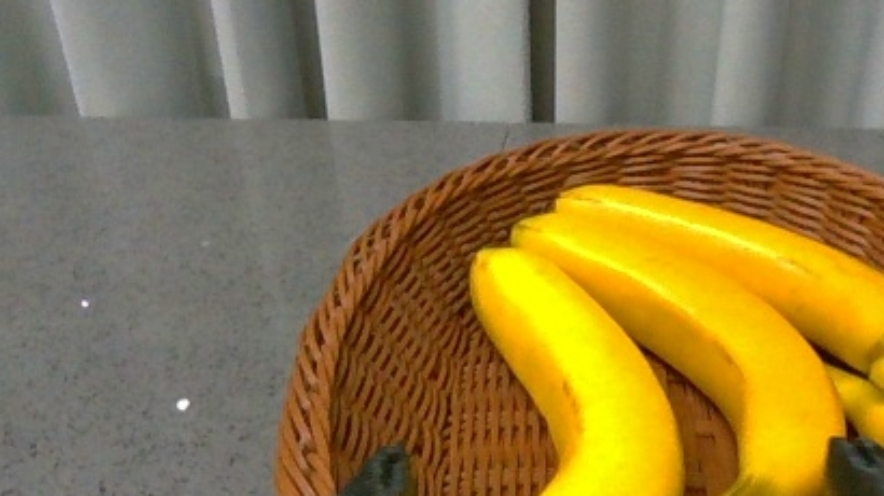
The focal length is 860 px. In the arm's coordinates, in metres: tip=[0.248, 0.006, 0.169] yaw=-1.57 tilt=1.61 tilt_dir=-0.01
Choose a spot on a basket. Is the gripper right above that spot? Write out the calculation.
Basket: at (367, 367)
Spot straight below the gripper: below the image
Offset right in the image: about -0.065 m
Offset up in the image: about 0.177 m
Image right, in the arm's axes = (cos(yaw), sin(yaw)) = (cos(-1.57), sin(-1.57)) = (0.001, -1.000)
Image up, in the arm's axes = (-sin(yaw), cos(yaw)) = (1.000, 0.001)
Move = offset right * image right + offset up * image up = -0.065 * (0.001, -1.000) + 0.177 * (1.000, 0.001) = (0.177, 0.065) m
New position = tip + move = (0.248, 0.006) + (0.177, 0.065) = (0.425, 0.071) m
Length of the move = sqrt(0.177^2 + 0.065^2) = 0.189 m
Lined up (within 0.02 m)? 0.189 >= 0.02, so no
